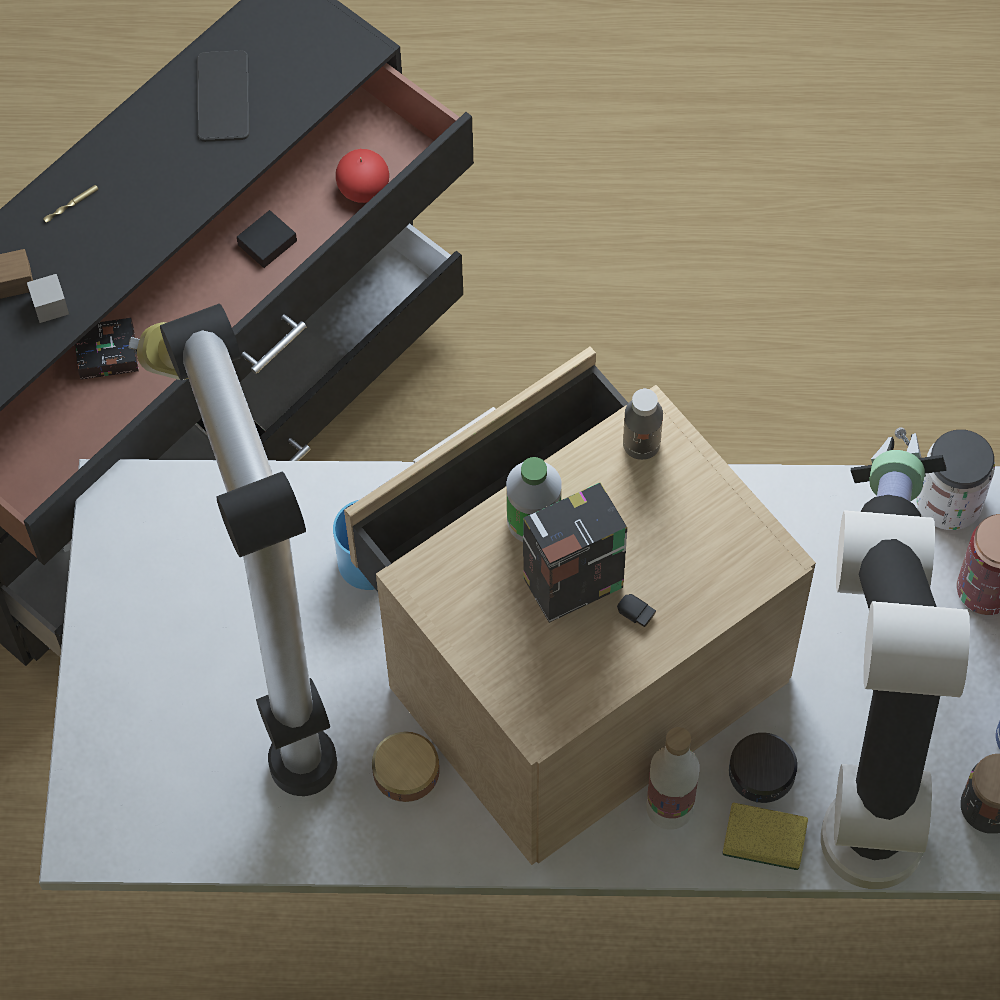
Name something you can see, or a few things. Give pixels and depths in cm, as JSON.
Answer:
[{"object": "bottle", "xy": [673, 781], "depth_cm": 331.0}, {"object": "jar", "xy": [960, 480], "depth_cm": 351.6}]

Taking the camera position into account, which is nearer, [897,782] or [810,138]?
[897,782]

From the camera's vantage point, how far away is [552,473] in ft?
10.403

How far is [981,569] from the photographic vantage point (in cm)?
346.7

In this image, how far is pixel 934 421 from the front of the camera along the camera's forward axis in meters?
4.425

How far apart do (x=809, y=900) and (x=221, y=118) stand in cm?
143.4

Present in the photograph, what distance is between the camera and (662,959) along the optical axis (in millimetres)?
4023

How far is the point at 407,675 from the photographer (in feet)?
11.167

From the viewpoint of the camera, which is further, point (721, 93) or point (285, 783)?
point (721, 93)

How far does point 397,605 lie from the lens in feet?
10.596

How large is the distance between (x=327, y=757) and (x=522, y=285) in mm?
1315

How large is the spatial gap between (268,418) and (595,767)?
1.195 metres

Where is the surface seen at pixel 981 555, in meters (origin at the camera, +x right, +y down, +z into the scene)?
(0.608, 0.070, 3.449)

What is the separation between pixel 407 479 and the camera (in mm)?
3311

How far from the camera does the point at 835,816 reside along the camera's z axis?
11.038 feet

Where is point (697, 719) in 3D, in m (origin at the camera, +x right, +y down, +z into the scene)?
(0.245, 0.273, 3.395)

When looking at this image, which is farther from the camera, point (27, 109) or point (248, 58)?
point (27, 109)

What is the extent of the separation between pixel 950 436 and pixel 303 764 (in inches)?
36.85
